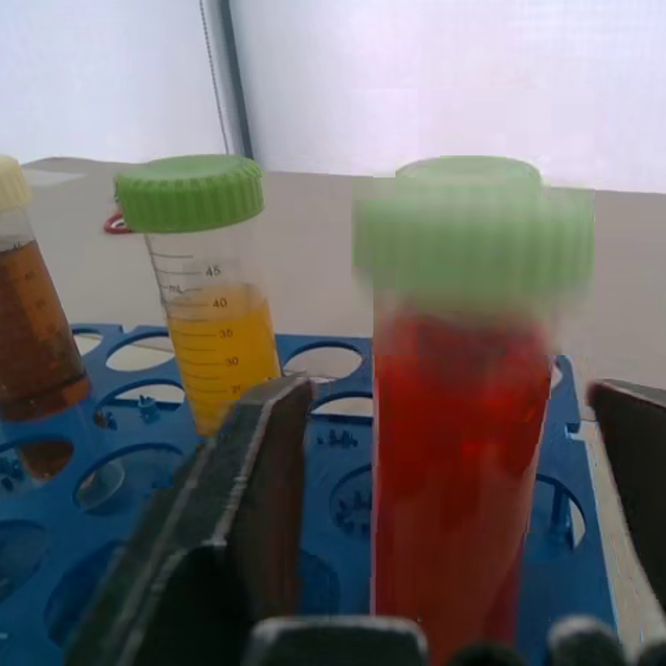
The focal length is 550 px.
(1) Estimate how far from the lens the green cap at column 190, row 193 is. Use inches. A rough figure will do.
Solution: It's 5 inches away.
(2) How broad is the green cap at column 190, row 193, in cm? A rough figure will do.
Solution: About 3 centimeters.
